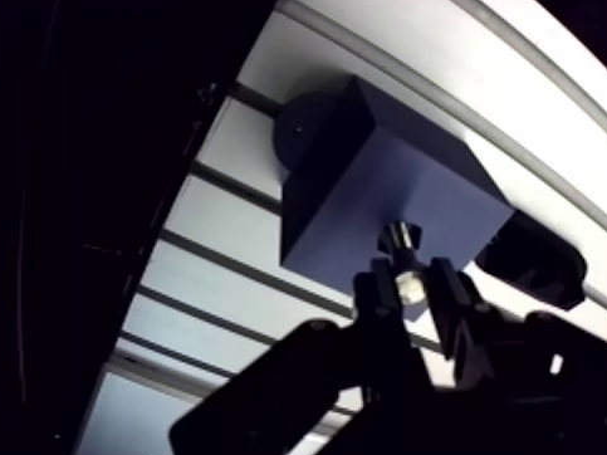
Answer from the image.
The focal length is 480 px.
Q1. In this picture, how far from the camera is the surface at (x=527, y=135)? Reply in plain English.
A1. The range from the camera to the surface at (x=527, y=135) is 24.9 cm.

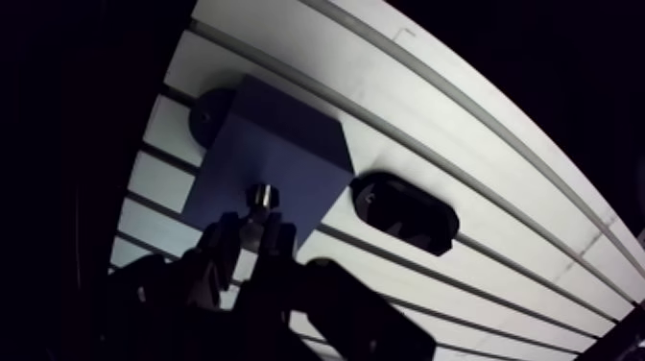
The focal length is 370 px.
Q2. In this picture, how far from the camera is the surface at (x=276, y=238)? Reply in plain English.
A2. The range from the camera to the surface at (x=276, y=238) is 15.3 cm.

